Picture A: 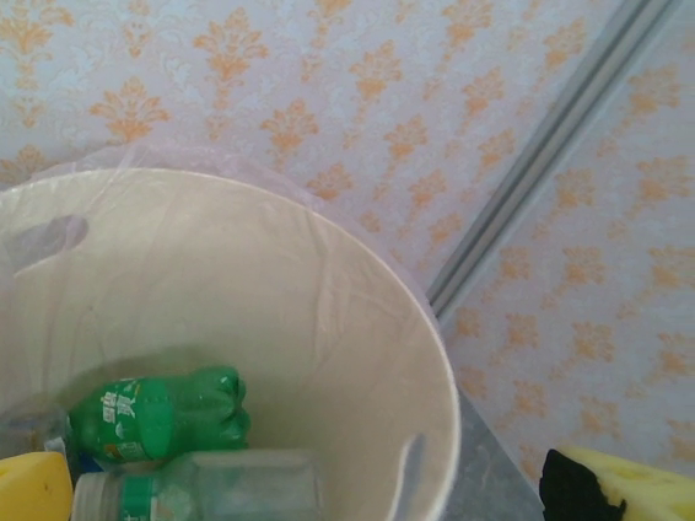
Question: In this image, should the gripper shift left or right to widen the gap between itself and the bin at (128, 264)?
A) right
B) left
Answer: A

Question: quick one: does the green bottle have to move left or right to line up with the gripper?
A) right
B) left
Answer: A

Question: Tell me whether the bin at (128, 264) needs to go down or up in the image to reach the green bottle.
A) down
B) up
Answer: A

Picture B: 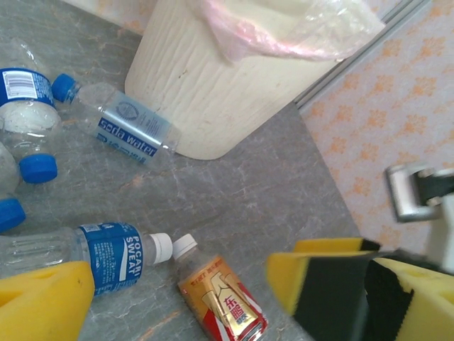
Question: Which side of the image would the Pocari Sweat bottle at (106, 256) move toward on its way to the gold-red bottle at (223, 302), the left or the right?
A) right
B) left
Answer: A

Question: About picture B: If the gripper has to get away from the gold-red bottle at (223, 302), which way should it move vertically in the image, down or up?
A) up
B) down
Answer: A

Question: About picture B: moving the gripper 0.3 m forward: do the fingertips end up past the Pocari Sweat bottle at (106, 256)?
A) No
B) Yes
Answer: B

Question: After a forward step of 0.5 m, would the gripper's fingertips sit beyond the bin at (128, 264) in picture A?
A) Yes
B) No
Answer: A

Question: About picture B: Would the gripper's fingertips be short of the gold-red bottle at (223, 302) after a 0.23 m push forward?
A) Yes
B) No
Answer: B

